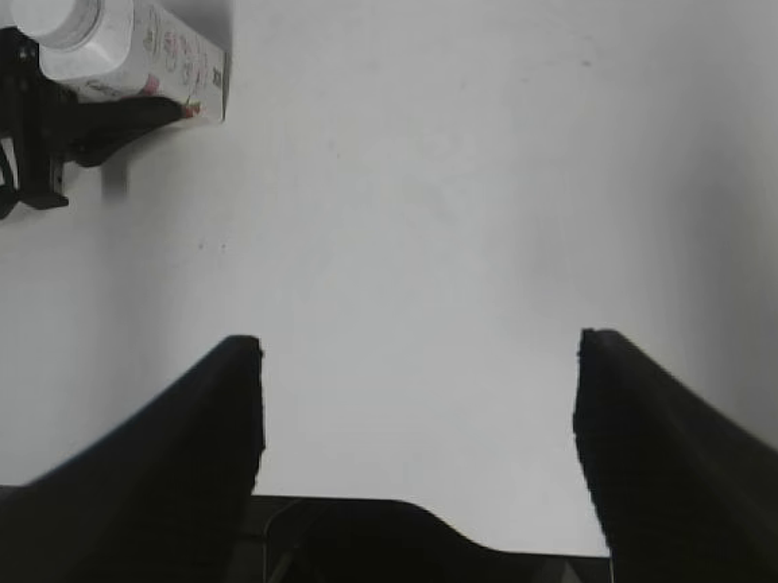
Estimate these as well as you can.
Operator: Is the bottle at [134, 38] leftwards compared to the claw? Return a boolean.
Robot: true
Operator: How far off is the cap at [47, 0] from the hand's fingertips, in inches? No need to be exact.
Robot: around 12 in
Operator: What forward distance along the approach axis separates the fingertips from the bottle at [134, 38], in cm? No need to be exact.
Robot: around 26 cm
